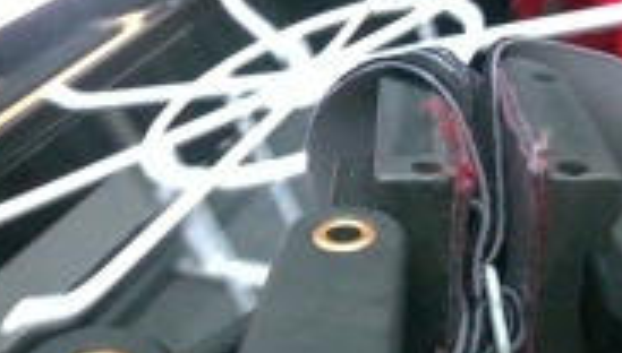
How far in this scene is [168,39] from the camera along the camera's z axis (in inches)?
54.74

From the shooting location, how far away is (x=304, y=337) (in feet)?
0.195

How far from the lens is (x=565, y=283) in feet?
0.256

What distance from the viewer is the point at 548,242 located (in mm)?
77

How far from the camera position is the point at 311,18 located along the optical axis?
169.7 cm

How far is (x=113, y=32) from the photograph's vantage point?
1552 millimetres
